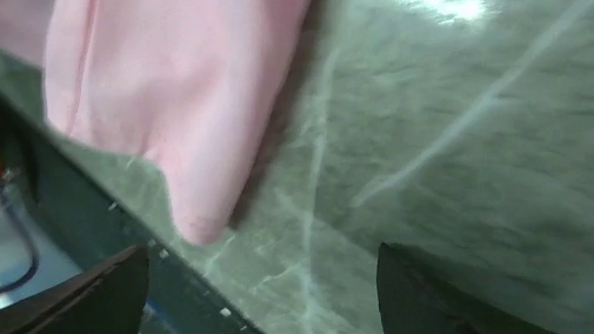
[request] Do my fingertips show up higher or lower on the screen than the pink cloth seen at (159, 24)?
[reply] lower
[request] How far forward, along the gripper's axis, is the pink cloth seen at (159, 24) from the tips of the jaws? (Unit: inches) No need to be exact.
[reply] 3in
